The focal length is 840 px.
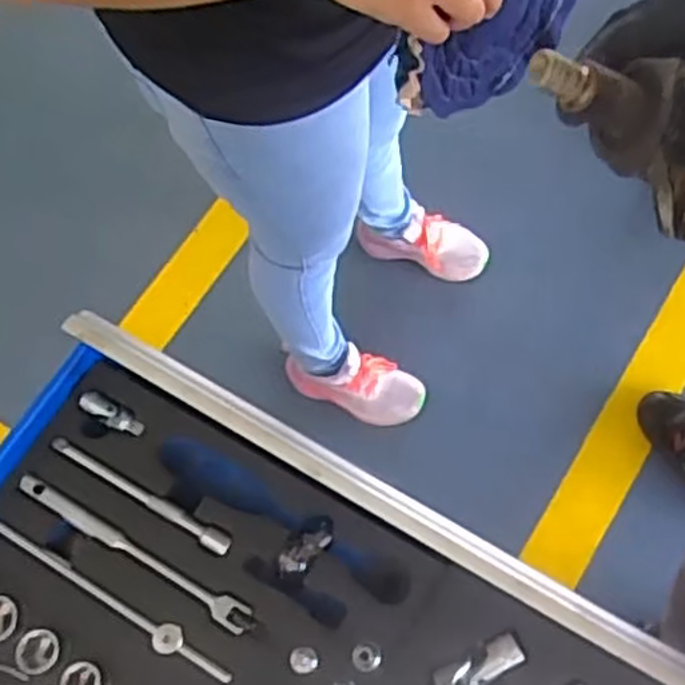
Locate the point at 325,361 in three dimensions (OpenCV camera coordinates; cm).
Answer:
(-2.0, 3.3, 136.7)

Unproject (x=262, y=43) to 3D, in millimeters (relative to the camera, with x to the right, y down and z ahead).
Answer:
(-62, -251, 742)

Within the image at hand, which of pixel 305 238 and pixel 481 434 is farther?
pixel 481 434

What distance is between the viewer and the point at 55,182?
2.067 m

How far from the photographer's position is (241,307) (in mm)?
1520

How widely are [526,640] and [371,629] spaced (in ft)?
0.315

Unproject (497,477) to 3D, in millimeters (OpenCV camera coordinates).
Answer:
(278, 240, 1443)

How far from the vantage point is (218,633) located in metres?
0.530

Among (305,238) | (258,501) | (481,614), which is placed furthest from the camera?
(305,238)

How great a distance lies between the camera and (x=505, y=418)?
145.2 cm

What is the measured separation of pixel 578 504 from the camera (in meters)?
1.385

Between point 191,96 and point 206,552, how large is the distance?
0.416 metres

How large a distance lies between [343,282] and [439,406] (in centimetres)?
28.0

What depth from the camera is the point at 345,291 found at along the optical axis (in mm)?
1484

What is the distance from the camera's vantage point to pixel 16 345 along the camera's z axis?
7.485 ft

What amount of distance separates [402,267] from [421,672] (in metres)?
1.128

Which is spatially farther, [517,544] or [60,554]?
[517,544]

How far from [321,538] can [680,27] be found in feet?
1.210

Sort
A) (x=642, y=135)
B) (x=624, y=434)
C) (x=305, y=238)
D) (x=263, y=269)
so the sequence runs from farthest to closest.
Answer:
(x=624, y=434) > (x=263, y=269) > (x=305, y=238) > (x=642, y=135)

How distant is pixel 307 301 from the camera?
3.915ft

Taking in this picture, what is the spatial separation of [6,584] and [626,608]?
103.1cm

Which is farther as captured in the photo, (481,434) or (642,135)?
(481,434)

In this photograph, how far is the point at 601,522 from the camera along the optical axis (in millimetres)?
1368
